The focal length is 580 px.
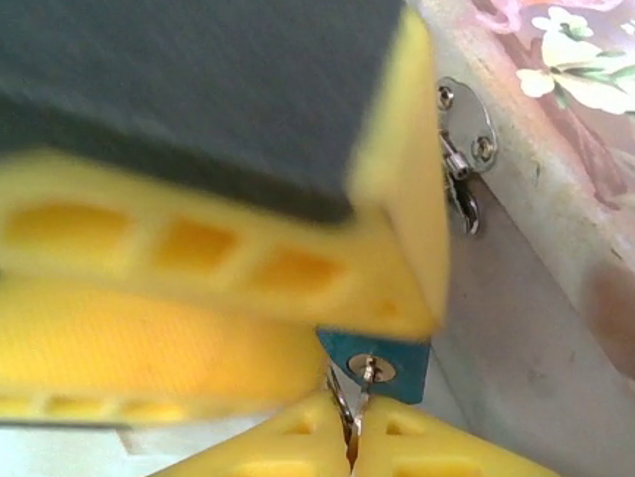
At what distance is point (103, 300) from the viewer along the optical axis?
3.73 inches

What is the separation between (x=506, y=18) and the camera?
120 mm

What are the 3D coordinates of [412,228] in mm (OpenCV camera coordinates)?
(10, -1, 60)

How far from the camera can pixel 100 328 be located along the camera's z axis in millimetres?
92

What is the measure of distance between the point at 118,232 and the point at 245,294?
0.015 m

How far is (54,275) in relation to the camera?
0.055m

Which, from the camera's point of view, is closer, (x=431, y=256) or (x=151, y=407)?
(x=431, y=256)

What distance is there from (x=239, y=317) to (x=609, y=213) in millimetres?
64

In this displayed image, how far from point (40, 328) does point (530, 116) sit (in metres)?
0.088

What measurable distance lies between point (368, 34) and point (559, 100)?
5.9 cm

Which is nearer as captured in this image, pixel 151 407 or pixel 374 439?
pixel 374 439

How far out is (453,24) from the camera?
0.117m

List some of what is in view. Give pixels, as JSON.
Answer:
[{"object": "key", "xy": [361, 395]}]

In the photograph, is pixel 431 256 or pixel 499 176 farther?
pixel 499 176

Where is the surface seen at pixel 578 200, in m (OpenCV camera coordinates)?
(0.041, -0.006, 0.088)

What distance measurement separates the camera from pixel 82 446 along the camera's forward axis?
0.144 m

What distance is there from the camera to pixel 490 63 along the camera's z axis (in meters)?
0.110

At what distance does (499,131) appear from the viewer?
0.325ft
